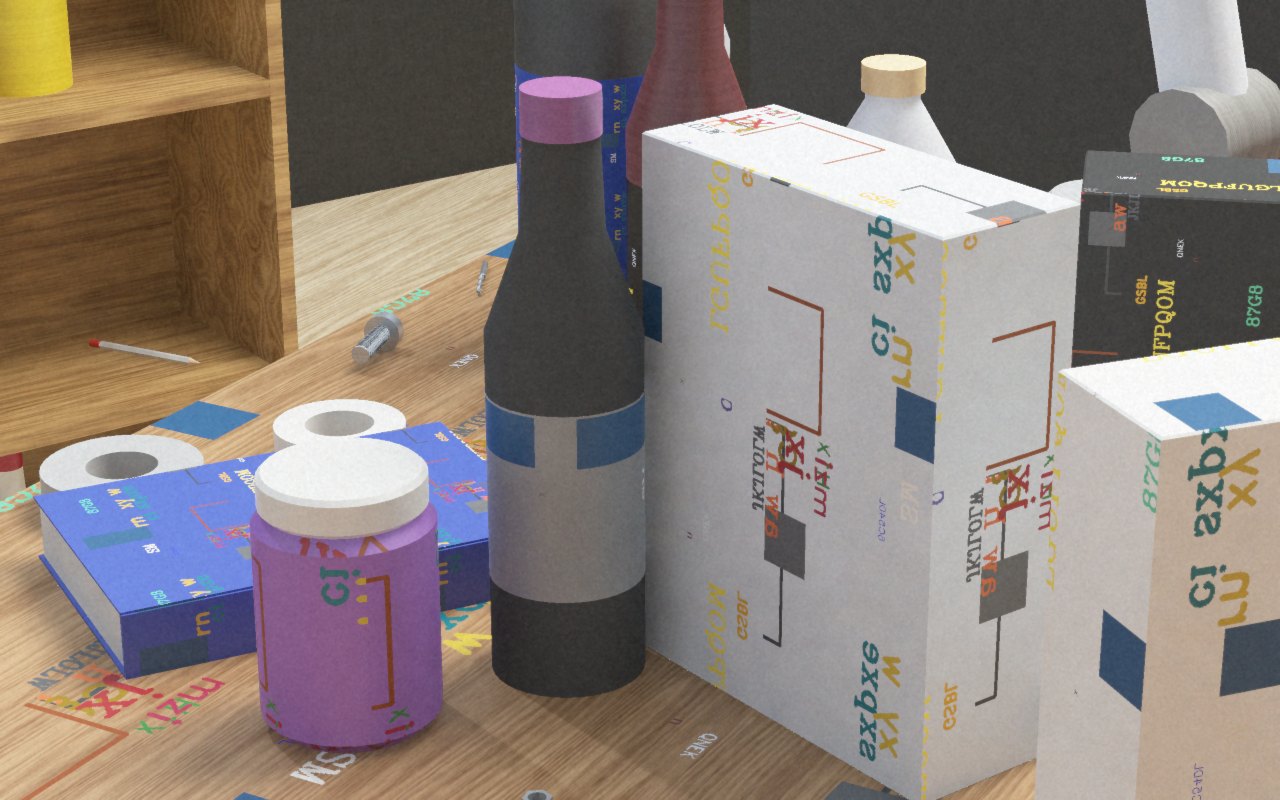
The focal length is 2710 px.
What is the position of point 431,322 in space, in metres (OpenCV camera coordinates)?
(-0.110, -0.041, 1.426)

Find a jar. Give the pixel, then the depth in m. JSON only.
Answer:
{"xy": [346, 594], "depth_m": 0.962}

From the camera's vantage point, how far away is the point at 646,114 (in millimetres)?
1248

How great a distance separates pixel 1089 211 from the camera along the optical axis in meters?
1.082

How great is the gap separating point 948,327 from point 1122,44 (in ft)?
2.713

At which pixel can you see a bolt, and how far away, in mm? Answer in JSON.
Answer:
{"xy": [378, 336], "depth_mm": 1369}

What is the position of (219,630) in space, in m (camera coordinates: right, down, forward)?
(-0.164, 0.090, 1.058)

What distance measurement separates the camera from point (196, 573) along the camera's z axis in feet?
3.512

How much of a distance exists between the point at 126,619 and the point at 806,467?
27.4 centimetres

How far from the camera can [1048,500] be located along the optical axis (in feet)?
3.109

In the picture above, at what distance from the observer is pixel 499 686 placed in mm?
1041

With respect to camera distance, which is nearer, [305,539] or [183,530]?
[305,539]

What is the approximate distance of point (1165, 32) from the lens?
1311 millimetres

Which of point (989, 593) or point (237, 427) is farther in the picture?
point (237, 427)

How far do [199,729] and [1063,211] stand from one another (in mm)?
372

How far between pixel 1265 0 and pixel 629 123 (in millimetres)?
530

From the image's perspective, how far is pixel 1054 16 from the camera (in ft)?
5.533

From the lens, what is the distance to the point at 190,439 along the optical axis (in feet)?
4.185

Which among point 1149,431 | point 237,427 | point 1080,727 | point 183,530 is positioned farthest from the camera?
point 237,427
